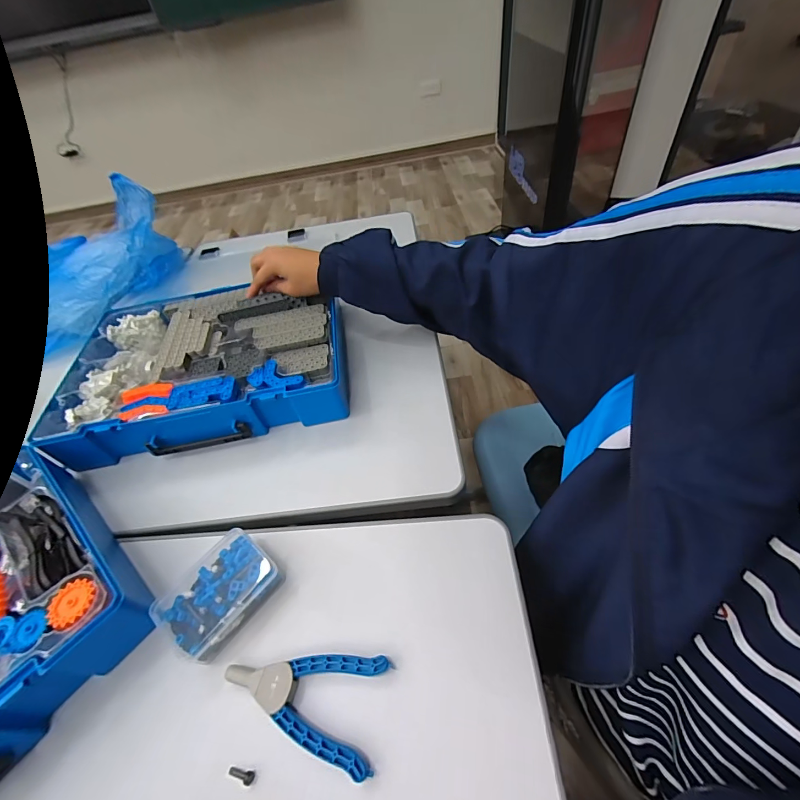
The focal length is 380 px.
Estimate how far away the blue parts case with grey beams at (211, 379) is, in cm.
53.1
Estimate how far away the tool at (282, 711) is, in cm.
30.0
